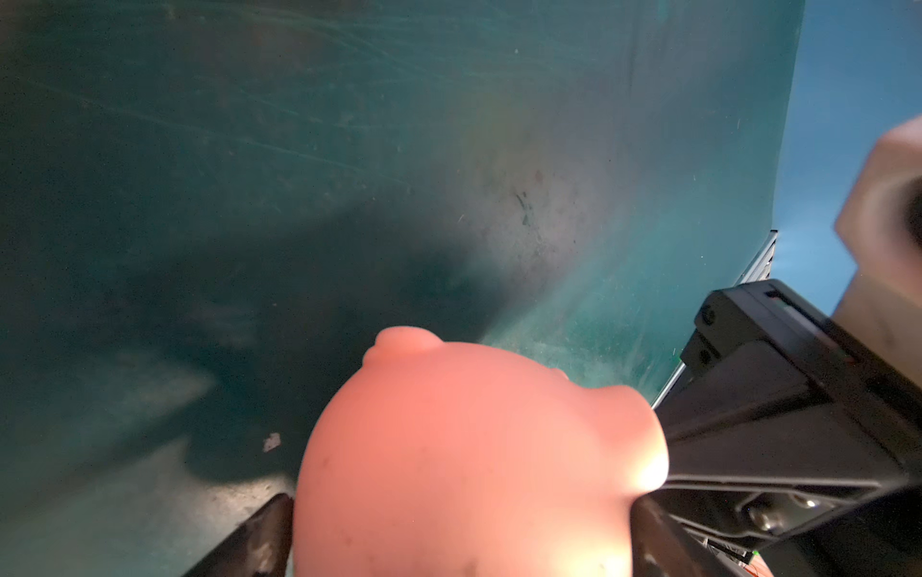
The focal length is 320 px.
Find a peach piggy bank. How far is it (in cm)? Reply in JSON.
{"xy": [475, 467], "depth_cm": 7.5}
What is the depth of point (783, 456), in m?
0.103
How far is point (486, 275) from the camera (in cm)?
16.1
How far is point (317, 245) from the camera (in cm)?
11.1
